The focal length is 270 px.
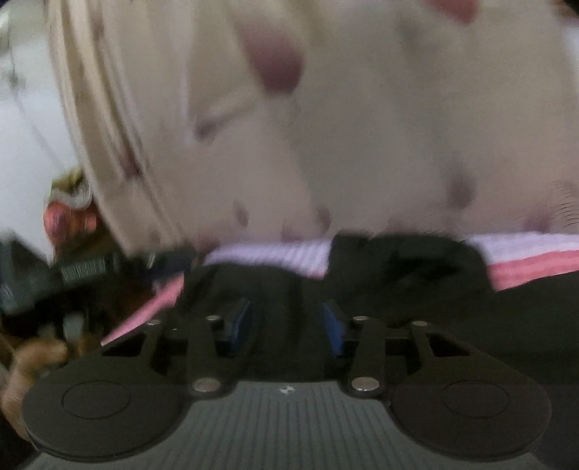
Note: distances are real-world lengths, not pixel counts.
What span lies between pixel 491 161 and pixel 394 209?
0.626 ft

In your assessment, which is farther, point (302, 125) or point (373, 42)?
point (302, 125)

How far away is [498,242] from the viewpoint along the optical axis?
13.09 inches

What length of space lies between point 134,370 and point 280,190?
547 millimetres

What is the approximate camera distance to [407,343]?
79 mm

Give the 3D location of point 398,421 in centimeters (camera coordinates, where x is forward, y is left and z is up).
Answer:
(4.4, -2.1, -3.5)

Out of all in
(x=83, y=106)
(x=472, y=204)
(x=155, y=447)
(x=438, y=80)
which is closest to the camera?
(x=155, y=447)

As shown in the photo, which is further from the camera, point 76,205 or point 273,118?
point 76,205

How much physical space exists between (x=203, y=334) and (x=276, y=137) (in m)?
0.494

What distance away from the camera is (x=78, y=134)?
755 millimetres

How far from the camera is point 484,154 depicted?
29.2 cm

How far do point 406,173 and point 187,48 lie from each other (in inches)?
20.56

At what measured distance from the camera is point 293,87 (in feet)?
1.180

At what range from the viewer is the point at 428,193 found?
15.33 inches

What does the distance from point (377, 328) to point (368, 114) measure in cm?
36.3

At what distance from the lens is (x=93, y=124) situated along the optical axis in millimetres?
775

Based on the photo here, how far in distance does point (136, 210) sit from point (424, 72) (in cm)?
103.3

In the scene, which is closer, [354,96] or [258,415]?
[258,415]

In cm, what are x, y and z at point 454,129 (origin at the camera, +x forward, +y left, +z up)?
(30.3, -22.5, 16.3)

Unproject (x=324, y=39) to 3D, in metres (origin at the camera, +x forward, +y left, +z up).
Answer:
(0.303, -0.045, 0.295)

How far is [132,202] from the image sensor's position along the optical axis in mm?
927

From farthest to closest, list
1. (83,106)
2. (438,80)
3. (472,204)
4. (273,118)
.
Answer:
(83,106) > (273,118) > (472,204) > (438,80)

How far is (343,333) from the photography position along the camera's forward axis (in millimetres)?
88
